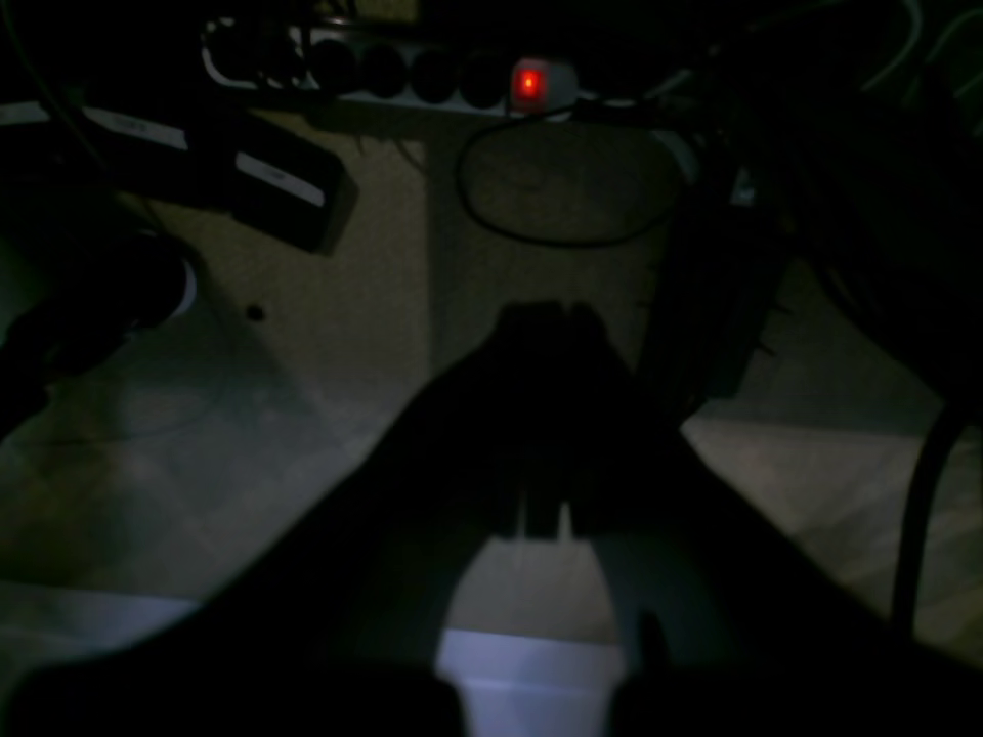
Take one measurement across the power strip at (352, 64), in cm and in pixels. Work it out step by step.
Physical size ≈ 32.4 cm
Endpoints: (202, 48), (578, 89)
Apparent size = sqrt((578 - 202)^2 + (89 - 48)^2) = 378 px
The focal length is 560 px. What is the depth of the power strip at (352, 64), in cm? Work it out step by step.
Distance from the camera = focal length * physical size / apparent size = 560 * 32.4 / 378 = 48.0 cm
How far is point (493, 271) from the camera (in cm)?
67.9
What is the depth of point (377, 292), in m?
0.71
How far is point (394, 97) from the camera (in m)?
0.48
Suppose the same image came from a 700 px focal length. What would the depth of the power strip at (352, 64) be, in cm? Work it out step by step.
Distance from the camera = focal length * physical size / apparent size = 700 * 32.4 / 378 = 60.0 cm
